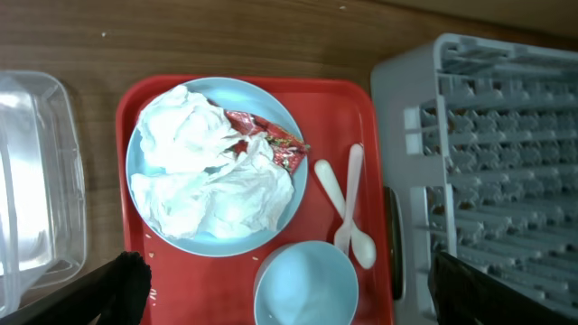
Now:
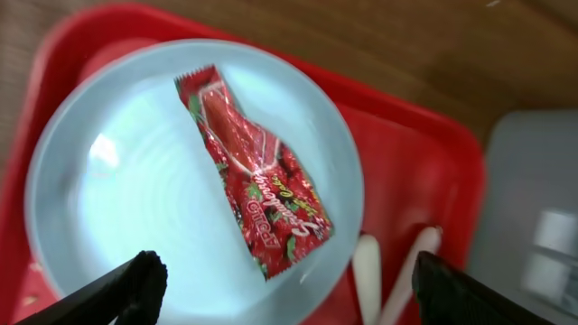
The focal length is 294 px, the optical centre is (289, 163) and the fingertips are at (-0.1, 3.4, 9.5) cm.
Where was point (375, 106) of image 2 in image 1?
[297, 87]
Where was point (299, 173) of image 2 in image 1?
[269, 125]
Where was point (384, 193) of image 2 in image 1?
[321, 134]
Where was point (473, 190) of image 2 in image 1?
[370, 115]
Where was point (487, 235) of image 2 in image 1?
[385, 136]
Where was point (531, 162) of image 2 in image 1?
[392, 87]
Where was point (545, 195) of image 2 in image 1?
[402, 102]
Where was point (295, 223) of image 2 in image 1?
[283, 151]
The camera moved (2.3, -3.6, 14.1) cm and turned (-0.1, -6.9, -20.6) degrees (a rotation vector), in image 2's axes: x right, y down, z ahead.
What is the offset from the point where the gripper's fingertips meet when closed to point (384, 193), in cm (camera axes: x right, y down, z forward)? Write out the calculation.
Match in image 1: (321, 134)
Lens distortion: small
With the camera's turn undone = (321, 134) rotated by (0.1, 6.9, 20.6) degrees = (365, 153)
Parallax in y = 153 - 193 = -40 px
Pixels from centre = 153 - 163 = -10 px
Depth = (focal length × move down - pixels from centre × move ahead) / parallax = (294 × (-3.6) - (-10) × 14.1) / (-40) = (-1058.4 - (-141)) / (-40) = -917.4 / (-40) = 22.9 cm
Right of the camera = (x - centre x) × depth / focal length = (384 - 289) × 22.9 / 294 = 7.4 cm
Down from the camera = (y - centre y) × depth / focal length = (193 - 163) × 22.9 / 294 = 2.3 cm
Offset = (right, down, depth) - fingertips = (7.4, 2.3, 22.9) - (-0.1, 3.4, 9.5) = (7.5, -1.1, 13.4) cm
Between the fingers? no
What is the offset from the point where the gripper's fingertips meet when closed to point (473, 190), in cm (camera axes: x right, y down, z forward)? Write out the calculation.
Match in image 1: (370, 115)
Lens distortion: small
With the camera's turn undone = (370, 115) rotated by (0.1, 6.9, 20.6) degrees = (421, 152)
Parallax in x = 421 - 473 = -52 px
Pixels from centre = 421 - 289 = 132 px
Depth = (focal length × move right - pixels from centre × move ahead) / parallax = (294 × 2.3 - 132 × 14.1) / (-52) = (676.2 - 1861.2) / (-52) = -1185 / (-52) = 22.8 cm
Right of the camera ≈ 14.5 cm
Down from the camera ≈ 2.1 cm
Offset = (right, down, depth) - fingertips = (14.5, 2.1, 22.8) - (-0.1, 3.4, 9.5) = (14.6, -1.3, 13.3) cm
Between the fingers? no
